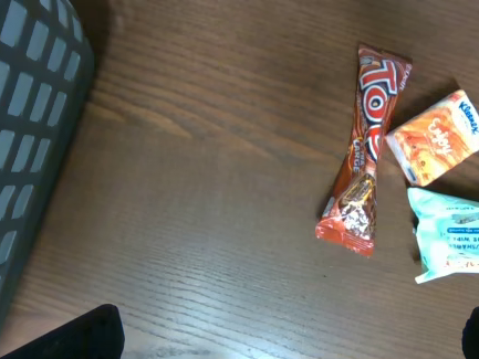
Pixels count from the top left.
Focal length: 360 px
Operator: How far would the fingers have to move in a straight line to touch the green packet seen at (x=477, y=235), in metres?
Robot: 0.244 metres
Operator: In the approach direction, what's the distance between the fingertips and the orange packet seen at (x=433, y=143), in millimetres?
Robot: 217 millimetres
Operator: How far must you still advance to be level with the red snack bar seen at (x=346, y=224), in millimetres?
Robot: 190 millimetres
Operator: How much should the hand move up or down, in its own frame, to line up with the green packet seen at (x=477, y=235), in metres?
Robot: Down by 0.081 metres
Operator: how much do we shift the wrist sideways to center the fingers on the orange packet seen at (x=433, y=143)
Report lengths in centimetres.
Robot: Right by 11.7 centimetres
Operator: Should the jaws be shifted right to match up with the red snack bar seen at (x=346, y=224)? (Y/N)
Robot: Y
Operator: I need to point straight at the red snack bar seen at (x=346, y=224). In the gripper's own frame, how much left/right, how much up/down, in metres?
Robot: Right by 0.046 metres and down by 0.079 metres
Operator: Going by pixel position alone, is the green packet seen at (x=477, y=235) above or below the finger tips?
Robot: Above
